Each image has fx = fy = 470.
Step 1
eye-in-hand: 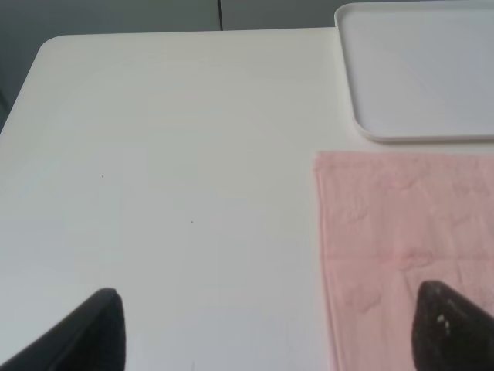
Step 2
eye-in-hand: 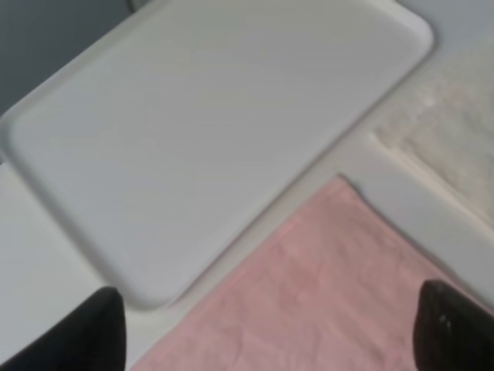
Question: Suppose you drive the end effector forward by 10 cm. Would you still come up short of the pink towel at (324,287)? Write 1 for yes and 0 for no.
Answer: 1

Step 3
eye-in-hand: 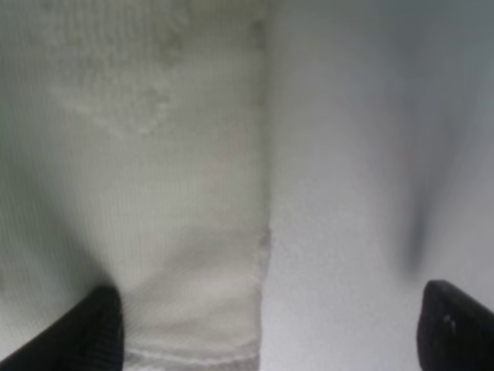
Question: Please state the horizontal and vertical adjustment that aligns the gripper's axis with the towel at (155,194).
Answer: 2.7 cm left, then 2.9 cm up.

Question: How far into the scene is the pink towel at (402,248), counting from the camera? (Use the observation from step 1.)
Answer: Approx. 41.5 cm.

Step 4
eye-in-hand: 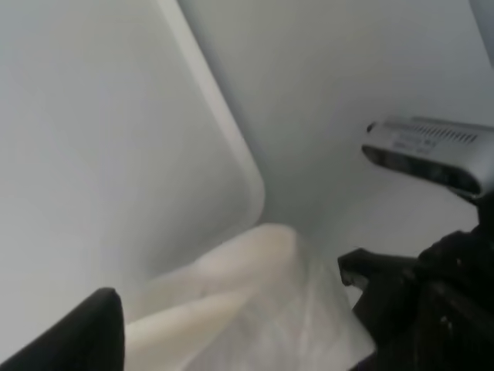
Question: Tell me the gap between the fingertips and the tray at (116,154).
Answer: Approx. 21.0 cm.

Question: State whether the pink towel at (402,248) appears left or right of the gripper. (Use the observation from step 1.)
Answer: Right.

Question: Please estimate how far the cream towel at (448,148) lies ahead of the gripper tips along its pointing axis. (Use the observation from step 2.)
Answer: Approx. 27.7 cm.

